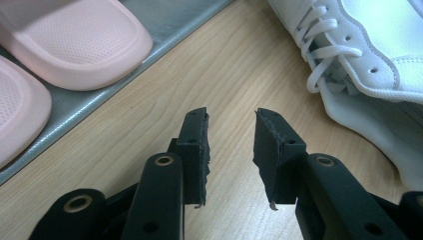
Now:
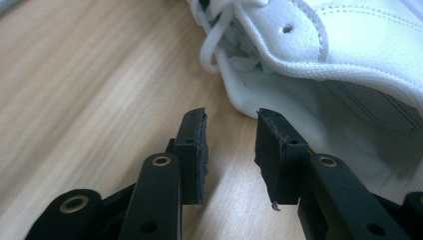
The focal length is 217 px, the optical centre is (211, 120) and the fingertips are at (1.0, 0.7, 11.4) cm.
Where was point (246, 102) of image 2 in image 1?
[337, 115]
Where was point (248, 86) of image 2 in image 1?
[339, 102]
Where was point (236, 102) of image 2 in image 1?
[332, 113]
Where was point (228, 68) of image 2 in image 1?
[326, 90]
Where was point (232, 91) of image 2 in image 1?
[330, 105]
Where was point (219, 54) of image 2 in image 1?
[320, 80]
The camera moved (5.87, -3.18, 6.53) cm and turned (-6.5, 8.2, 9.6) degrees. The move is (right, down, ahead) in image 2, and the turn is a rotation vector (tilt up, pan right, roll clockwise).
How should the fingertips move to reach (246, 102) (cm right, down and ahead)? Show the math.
Match in image 1: (337, 115)
Lens distortion: small
Corrected for the turn = (337, 115) rotated by (6.5, -8.2, -9.6) degrees = (296, 74)
Parallax in x = 296 − 246 = 50 px
Pixels from centre = 296 − 211 = 85 px
Depth = (focal length × move right − pixels from centre × move ahead) / parallax = (217 × 5.87 − 85 × 6.53) / 50 = (1273.79 − 555.05) / 50 = 718.74 / 50 = 14.4 cm
Right of the camera = (x − centre x) × depth / focal length = (246 − 211) × 14.4 / 217 = 2.3 cm
Down from the camera = (y − centre y) × depth / focal length = (102 − 120) × 14.4 / 217 = -1.2 cm
Offset = (right, down, depth) − fingertips = (2.3, -1.2, 14.4) − (1.0, 0.7, 11.4) = (1.3, -1.9, 3.0) cm
Between the fingers? no
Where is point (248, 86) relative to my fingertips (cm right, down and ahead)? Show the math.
Match in image 1: (339, 102)
Lens distortion: small
Corrected for the turn = (339, 102) rotated by (6.5, -8.2, -9.6) degrees = (296, 61)
Parallax in x = 296 − 248 = 48 px
Pixels from centre = 296 − 211 = 85 px
Depth = (focal length × move right − pixels from centre × move ahead) / parallax = (217 × 5.87 − 85 × 6.53) / 48 = (1273.79 − 555.05) / 48 = 718.74 / 48 = 15.0 cm
Right of the camera = (x − centre x) × depth / focal length = (248 − 211) × 15.0 / 217 = 2.6 cm
Down from the camera = (y − centre y) × depth / focal length = (86 − 120) × 15.0 / 217 = -2.4 cm
Offset = (right, down, depth) − fingertips = (2.6, -2.4, 15.0) − (1.0, 0.7, 11.4) = (1.6, -3.1, 3.6) cm
Between the fingers? no
